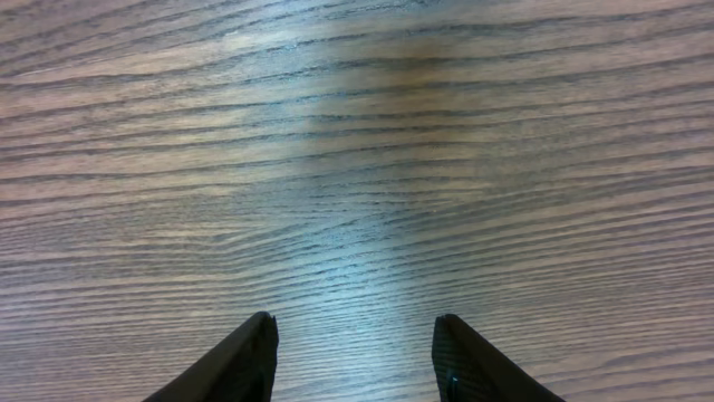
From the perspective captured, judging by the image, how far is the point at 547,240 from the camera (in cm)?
14.7

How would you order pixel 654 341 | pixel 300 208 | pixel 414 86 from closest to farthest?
pixel 414 86 < pixel 300 208 < pixel 654 341

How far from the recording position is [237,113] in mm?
130

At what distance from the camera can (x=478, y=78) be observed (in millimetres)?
123

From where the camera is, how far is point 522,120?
5.05 inches

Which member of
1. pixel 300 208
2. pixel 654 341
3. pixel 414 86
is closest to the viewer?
pixel 414 86

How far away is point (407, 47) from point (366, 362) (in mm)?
144

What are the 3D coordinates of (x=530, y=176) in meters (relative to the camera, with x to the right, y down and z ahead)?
(0.067, -0.009, 0.137)

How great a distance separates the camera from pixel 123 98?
0.129m

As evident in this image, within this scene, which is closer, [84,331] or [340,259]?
[340,259]

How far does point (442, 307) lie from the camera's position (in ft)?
0.534

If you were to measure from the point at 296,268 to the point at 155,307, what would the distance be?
0.071 meters

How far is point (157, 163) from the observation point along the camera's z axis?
139 millimetres

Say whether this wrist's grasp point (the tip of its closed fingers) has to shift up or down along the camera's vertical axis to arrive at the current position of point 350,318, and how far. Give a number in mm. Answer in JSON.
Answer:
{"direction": "down", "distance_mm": 20}

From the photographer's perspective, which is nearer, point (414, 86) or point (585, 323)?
point (414, 86)

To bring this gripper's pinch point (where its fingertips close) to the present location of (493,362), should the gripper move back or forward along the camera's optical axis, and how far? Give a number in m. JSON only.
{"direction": "back", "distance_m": 0.029}

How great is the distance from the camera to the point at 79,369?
18.6cm

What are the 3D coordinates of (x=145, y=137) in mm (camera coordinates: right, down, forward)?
(-78, -23, 135)

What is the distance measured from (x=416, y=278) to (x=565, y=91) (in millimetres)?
91

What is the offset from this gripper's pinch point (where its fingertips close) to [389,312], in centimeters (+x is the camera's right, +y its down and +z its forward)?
(1.7, 1.6, 7.0)

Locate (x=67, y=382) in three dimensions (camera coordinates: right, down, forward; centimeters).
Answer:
(-15.2, 9.7, 19.0)

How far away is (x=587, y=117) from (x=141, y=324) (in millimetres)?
210

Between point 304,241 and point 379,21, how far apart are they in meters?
0.088

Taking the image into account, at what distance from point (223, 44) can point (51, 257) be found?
0.408 ft

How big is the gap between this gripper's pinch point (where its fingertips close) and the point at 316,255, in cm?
6.2

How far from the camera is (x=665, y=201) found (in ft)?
0.456
